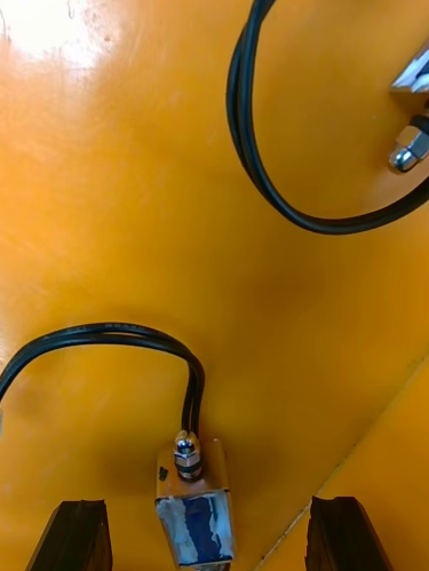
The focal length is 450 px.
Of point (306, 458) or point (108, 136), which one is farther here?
point (306, 458)

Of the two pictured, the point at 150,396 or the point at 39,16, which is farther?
the point at 150,396

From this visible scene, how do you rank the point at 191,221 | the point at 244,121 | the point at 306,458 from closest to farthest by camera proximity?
1. the point at 244,121
2. the point at 191,221
3. the point at 306,458

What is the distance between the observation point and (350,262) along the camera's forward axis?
90mm

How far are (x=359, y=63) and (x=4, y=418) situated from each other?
9.7cm

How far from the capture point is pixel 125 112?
0.073 metres

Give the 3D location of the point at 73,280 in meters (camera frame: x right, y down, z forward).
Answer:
(-0.026, -0.001, 0.084)

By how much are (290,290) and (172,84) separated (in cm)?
4.4

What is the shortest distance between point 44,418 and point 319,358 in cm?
6.2

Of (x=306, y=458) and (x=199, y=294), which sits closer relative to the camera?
(x=199, y=294)

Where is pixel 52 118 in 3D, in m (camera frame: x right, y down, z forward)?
(-0.026, -0.027, 0.072)

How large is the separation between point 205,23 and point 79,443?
8.7 cm

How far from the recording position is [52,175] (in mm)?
76

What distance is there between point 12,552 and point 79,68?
11.8 centimetres

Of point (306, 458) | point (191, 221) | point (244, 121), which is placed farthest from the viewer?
point (306, 458)

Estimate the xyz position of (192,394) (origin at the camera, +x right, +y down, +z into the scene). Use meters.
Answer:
(-0.005, 0.023, 0.096)

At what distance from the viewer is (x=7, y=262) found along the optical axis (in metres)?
0.081

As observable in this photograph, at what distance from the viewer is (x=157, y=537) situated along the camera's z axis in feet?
0.390

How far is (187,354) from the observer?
9.1cm

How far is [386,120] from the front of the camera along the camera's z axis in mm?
78

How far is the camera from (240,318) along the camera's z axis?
0.092 meters

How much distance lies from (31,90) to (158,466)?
7.8cm

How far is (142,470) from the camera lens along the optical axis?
0.107 meters
